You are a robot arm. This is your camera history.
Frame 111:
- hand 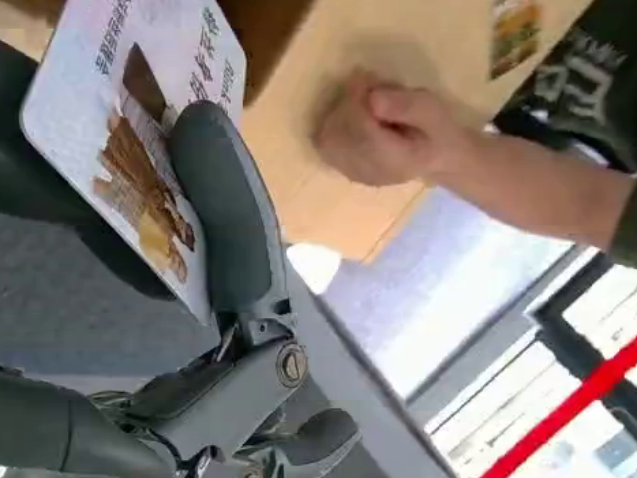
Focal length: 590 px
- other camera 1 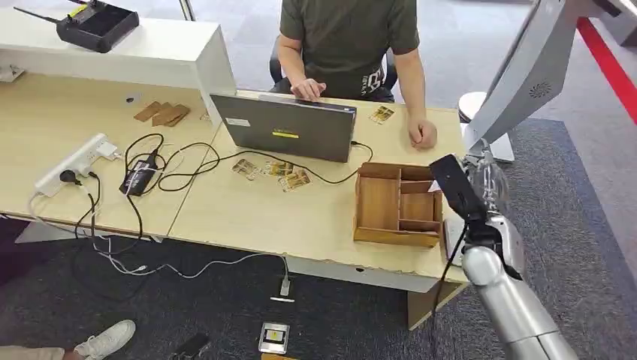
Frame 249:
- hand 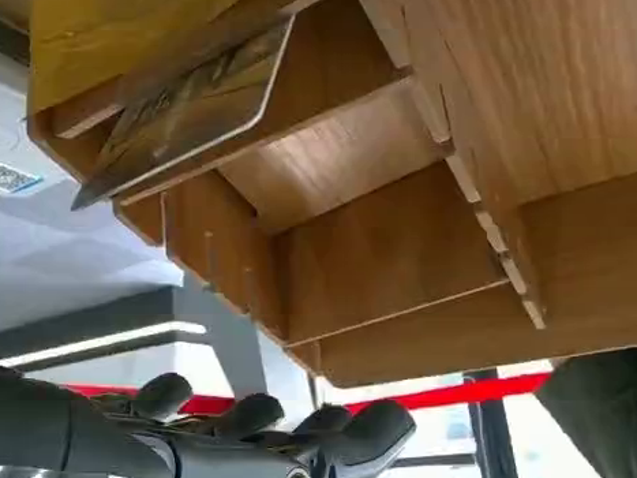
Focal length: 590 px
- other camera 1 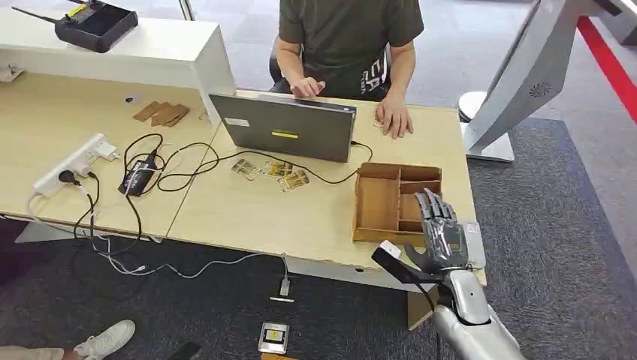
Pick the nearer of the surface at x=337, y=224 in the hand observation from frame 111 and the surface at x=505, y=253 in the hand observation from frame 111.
It's the surface at x=337, y=224 in the hand observation from frame 111.
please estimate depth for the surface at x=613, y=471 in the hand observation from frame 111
About 8.8 ft from the camera.
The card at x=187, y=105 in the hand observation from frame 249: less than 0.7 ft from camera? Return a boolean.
true
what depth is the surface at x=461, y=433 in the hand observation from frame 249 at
It's 9.7 ft away.
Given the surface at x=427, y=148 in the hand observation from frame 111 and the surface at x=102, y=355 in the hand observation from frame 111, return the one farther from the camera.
The farther one is the surface at x=102, y=355 in the hand observation from frame 111.
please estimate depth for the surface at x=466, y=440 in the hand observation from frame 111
The camera is 12.1 ft from the surface at x=466, y=440 in the hand observation from frame 111.
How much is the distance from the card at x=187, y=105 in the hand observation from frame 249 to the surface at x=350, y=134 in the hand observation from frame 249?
It's about 0.3 ft.
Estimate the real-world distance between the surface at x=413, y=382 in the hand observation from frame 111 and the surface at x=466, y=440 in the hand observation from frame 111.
roughly 2.3 ft
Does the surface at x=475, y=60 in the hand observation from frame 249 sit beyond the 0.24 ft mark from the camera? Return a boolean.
true
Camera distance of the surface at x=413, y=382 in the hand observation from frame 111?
Looks like 10.8 ft.
